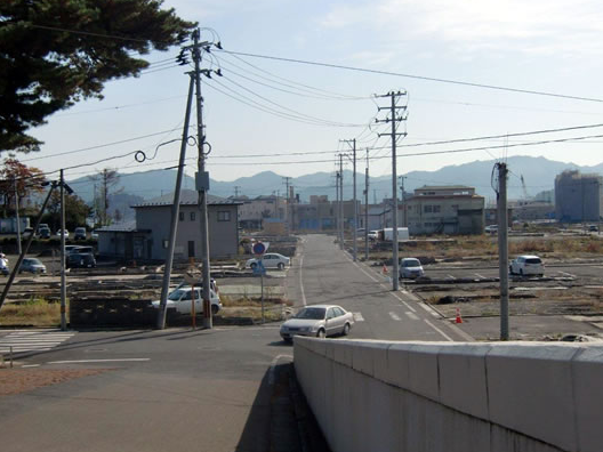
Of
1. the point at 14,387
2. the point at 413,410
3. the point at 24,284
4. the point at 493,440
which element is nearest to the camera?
the point at 493,440

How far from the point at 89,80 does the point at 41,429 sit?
10459 millimetres

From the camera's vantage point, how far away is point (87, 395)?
48.6 ft

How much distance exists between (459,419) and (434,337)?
73.0 feet

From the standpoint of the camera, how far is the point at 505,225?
18881 millimetres

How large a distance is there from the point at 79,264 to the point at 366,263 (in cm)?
2688

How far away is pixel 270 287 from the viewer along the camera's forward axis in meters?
45.9

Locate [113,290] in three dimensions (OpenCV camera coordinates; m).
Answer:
(-12.13, 4.17, 43.60)

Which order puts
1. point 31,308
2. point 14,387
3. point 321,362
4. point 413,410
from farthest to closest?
1. point 31,308
2. point 14,387
3. point 321,362
4. point 413,410

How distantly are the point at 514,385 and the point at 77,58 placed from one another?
1698cm

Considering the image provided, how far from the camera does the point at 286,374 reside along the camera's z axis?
61.3 ft

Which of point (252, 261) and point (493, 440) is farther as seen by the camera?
point (252, 261)

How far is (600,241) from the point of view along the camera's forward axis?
7801 cm

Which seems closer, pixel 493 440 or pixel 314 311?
pixel 493 440

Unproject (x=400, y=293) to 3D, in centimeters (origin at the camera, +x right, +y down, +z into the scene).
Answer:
(599, 412, 4094)

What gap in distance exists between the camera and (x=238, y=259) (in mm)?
67022

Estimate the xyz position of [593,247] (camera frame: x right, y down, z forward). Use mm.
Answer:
(29788, 2160, 68832)

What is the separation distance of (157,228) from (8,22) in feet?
179

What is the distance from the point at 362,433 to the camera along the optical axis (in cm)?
677

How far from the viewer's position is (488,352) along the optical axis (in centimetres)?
332

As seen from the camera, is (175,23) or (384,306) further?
(384,306)

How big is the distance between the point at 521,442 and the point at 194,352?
21.7 metres

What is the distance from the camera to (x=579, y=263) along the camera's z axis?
185ft
